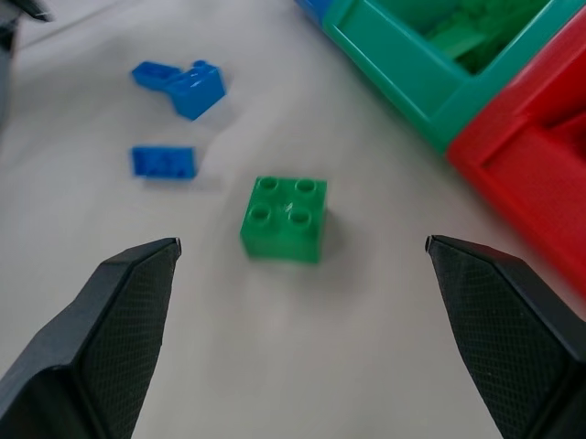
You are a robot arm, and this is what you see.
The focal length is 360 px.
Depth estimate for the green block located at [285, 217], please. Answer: 14.0 cm.
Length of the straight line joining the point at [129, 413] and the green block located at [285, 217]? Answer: 8.6 cm.
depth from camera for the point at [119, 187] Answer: 18.2 cm.
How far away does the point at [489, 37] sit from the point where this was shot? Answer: 17.1 cm.
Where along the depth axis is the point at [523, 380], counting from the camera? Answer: 6.3 cm.
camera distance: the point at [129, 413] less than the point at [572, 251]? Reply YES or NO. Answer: YES.
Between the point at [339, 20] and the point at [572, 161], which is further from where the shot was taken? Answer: The point at [339, 20].
